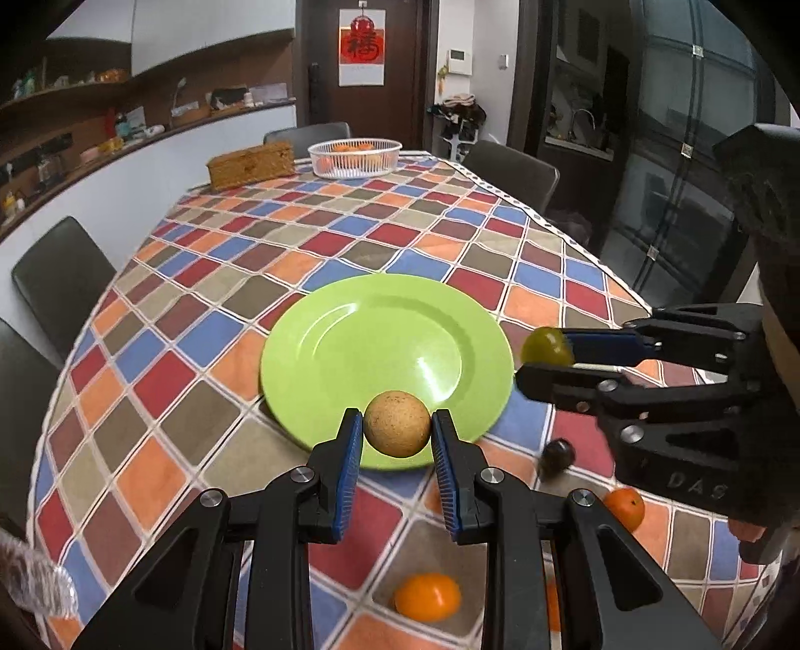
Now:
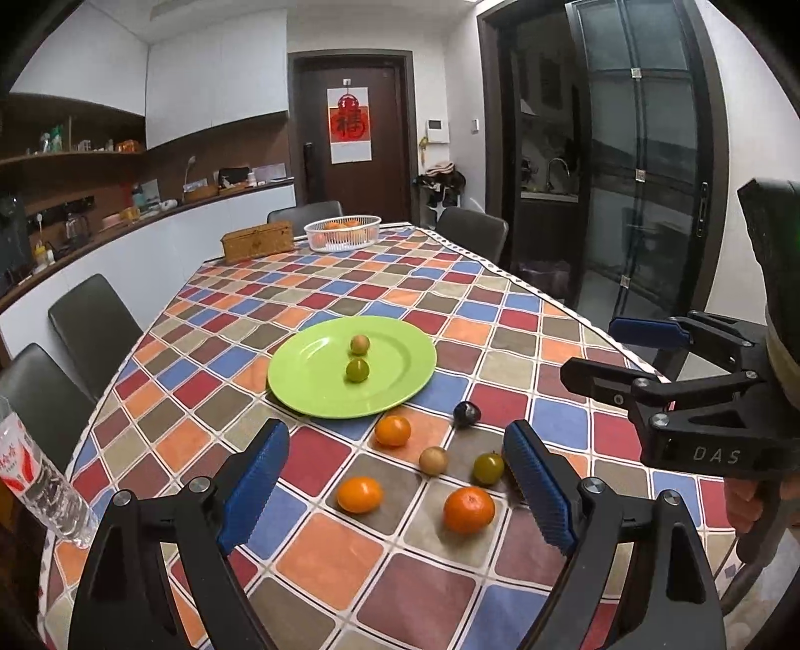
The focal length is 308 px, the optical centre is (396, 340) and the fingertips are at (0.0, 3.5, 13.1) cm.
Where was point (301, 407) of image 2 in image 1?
[307, 433]
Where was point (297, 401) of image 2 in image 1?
[305, 419]
